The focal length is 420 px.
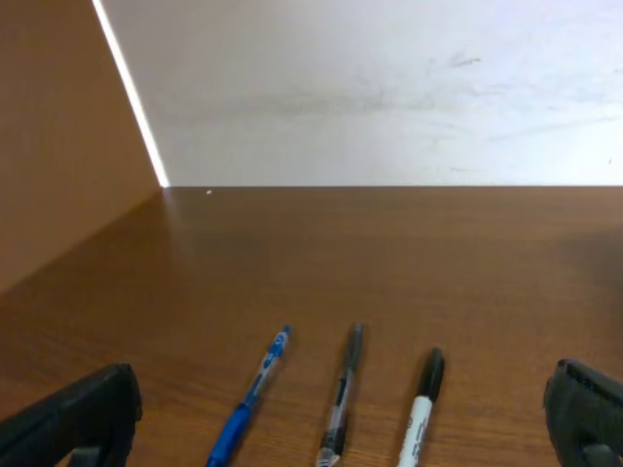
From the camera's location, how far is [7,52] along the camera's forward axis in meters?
0.530

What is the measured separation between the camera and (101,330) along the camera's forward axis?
1.401 ft

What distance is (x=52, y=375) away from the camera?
379mm

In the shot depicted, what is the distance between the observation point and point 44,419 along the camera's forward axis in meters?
0.071

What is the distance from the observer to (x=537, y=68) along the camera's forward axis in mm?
484

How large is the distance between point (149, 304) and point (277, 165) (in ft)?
1.010

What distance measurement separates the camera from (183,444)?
0.293 metres

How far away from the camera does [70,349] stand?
15.99 inches

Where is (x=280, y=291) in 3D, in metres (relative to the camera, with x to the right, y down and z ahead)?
(-0.030, 0.059, 0.435)

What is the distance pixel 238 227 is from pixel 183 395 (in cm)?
28.4

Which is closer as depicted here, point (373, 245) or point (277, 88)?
point (373, 245)

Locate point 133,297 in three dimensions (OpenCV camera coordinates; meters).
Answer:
(-0.190, 0.069, 0.468)

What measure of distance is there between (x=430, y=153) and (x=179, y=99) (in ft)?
1.292

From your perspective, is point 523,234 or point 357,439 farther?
point 523,234

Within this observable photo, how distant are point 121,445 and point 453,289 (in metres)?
0.346

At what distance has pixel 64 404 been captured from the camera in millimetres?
76

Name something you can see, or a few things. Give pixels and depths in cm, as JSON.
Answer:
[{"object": "black-capped white marker", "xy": [422, 402], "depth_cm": 27.3}, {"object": "dark pen", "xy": [347, 388], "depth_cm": 30.1}, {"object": "blue pen", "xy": [251, 388], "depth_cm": 32.3}]

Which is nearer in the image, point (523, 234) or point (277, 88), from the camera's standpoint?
point (523, 234)
